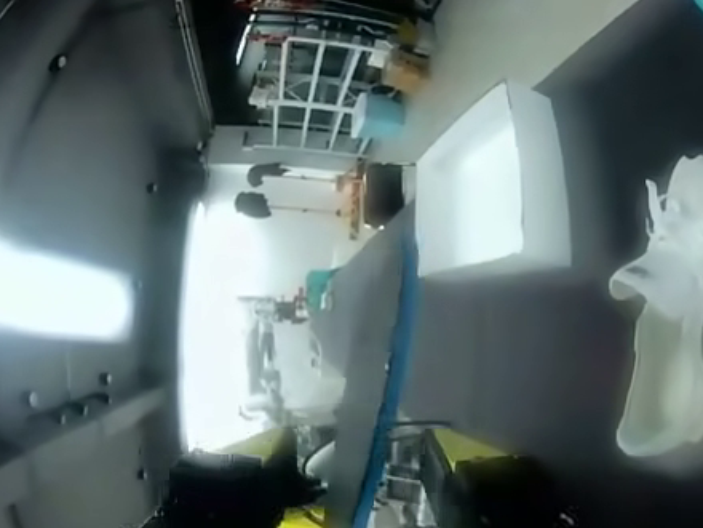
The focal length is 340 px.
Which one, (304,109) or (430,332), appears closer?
(430,332)

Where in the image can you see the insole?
(657, 399)

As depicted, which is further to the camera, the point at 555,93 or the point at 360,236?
the point at 360,236

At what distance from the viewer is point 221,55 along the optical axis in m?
3.69

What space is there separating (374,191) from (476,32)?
1706 mm

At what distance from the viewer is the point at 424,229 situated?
0.72 m

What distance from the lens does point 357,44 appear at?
281.2 cm

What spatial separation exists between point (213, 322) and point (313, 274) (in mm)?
2081

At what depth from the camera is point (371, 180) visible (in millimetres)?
1531

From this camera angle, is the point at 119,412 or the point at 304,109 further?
the point at 304,109

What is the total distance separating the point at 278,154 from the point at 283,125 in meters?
0.45

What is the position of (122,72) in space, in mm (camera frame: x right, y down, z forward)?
(-2310, -2017, 2427)

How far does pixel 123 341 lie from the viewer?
3.49m

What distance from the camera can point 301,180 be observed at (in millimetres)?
4825

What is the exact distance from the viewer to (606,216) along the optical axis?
0.35 m

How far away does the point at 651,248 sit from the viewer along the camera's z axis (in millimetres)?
191

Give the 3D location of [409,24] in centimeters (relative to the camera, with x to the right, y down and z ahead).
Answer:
(54.5, -241.6, 272.5)

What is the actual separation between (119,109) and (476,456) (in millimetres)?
3964
